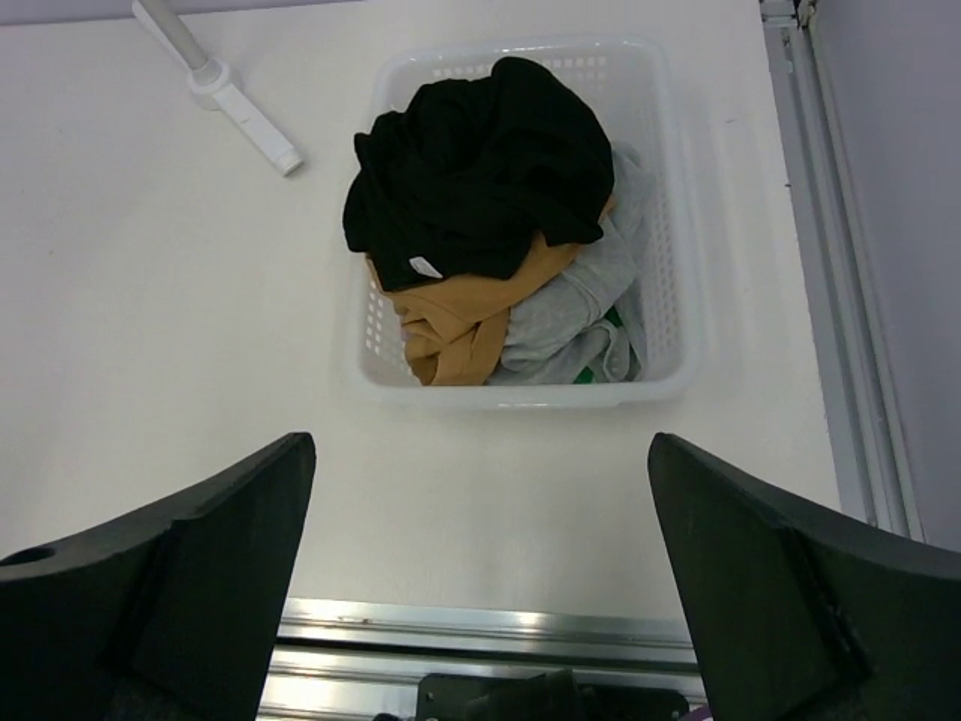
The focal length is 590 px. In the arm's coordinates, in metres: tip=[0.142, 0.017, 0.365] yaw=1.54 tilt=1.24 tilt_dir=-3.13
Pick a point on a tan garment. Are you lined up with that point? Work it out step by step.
Tan garment: pixel (452, 323)
Spot straight below the gripper: (537, 548)
Offset right in the picture ≈ -0.052 m
Offset up in the picture ≈ 0.151 m
Picture right, in the arm's axes = (cos(yaw), sin(yaw)) = (cos(1.54), sin(1.54)) = (0.031, 1.000)
Picture up, in the arm's axes = (-sin(yaw), cos(yaw)) = (-1.000, 0.031)
Move = offset right × picture right + offset up × picture up = -0.052 × (0.031, 1.000) + 0.151 × (-1.000, 0.031) = (-0.153, -0.047) m
New position = tip + move = (0.142, 0.017) + (-0.153, -0.047) = (-0.011, -0.030) m
Distance to move = √((-0.153)² + (-0.047)²) = 0.160 m
Lined up (within 0.02 m)? 0.160 ≥ 0.02, so no
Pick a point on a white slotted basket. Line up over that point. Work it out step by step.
White slotted basket: pixel (526, 395)
Spot straight below the gripper: (537, 548)
Offset right in the picture ≈ 0.000 m
Offset up in the picture ≈ 0.100 m
Picture right, in the arm's axes = (cos(yaw), sin(yaw)) = (cos(1.54), sin(1.54)) = (0.031, 1.000)
Picture up, in the arm's axes = (-sin(yaw), cos(yaw)) = (-1.000, 0.031)
Move = offset right × picture right + offset up × picture up = 0.000 × (0.031, 1.000) + 0.100 × (-1.000, 0.031) = (-0.100, 0.003) m
New position = tip + move = (0.142, 0.017) + (-0.100, 0.003) = (0.042, 0.020) m
Distance to move = √((-0.100)² + 0.003²) = 0.100 m
Lined up before the move (within 0.02 m)? 0.100 ≥ 0.02, so no
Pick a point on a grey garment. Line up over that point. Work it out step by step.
Grey garment: pixel (577, 323)
Spot straight below the gripper: (537, 548)
Offset right in the picture ≈ 0.040 m
Offset up in the picture ≈ 0.161 m
Picture right, in the arm's axes = (cos(yaw), sin(yaw)) = (cos(1.54), sin(1.54)) = (0.031, 1.000)
Picture up, in the arm's axes = (-sin(yaw), cos(yaw)) = (-1.000, 0.031)
Move = offset right × picture right + offset up × picture up = 0.040 × (0.031, 1.000) + 0.161 × (-1.000, 0.031) = (-0.160, 0.045) m
New position = tip + move = (0.142, 0.017) + (-0.160, 0.045) = (-0.018, 0.062) m
Distance to move = √((-0.160)² + 0.045²) = 0.166 m
Lined up before the move (within 0.02 m)? 0.166 ≥ 0.02, so no
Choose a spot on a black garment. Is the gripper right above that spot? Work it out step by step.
Black garment: pixel (481, 165)
Spot straight below the gripper: (537, 548)
Offset right in the picture ≈ -0.025 m
Offset up in the picture ≈ 0.252 m
Picture right, in the arm's axes = (cos(yaw), sin(yaw)) = (cos(1.54), sin(1.54)) = (0.031, 1.000)
Picture up, in the arm's axes = (-sin(yaw), cos(yaw)) = (-1.000, 0.031)
Move = offset right × picture right + offset up × picture up = -0.025 × (0.031, 1.000) + 0.252 × (-1.000, 0.031) = (-0.253, -0.017) m
New position = tip + move = (0.142, 0.017) + (-0.253, -0.017) = (-0.111, 0.000) m
Distance to move = √((-0.253)² + (-0.017)²) = 0.254 m
Lined up (within 0.02 m)? 0.254 ≥ 0.02, so no
